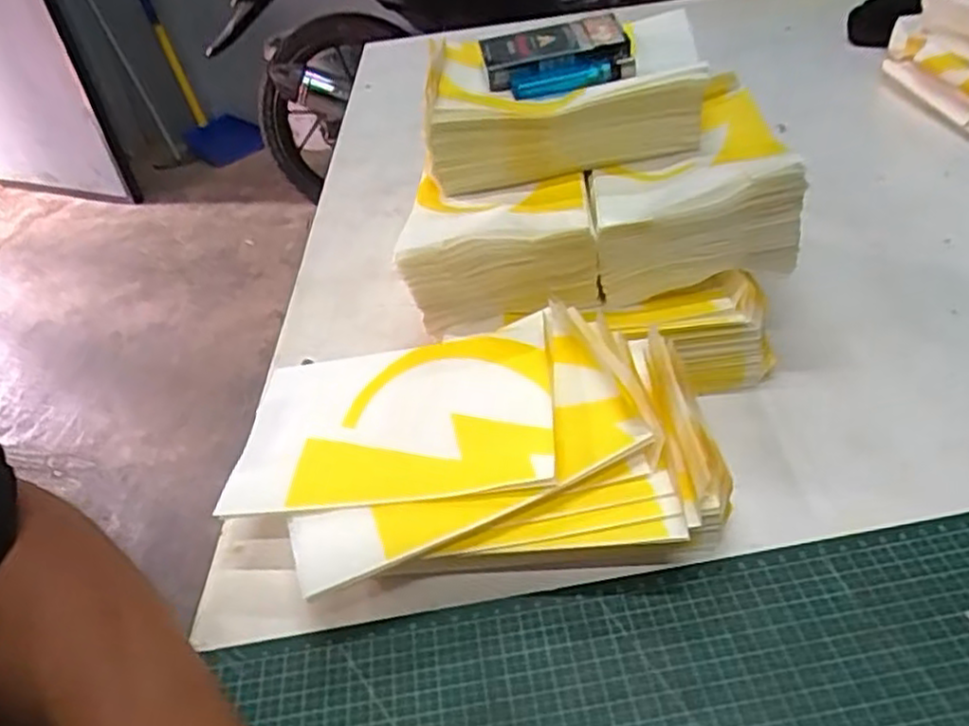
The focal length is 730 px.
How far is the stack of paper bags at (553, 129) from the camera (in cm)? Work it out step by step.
Edge pixels: (424, 114), (698, 145)
Real size: about 19.4 cm
Size in the image = sqrt((698 - 424)^2 + (145 - 114)^2) = 276 px
Depth = focal length * real size / size in the image = 730 * 19.4 / 276 = 51.3 cm
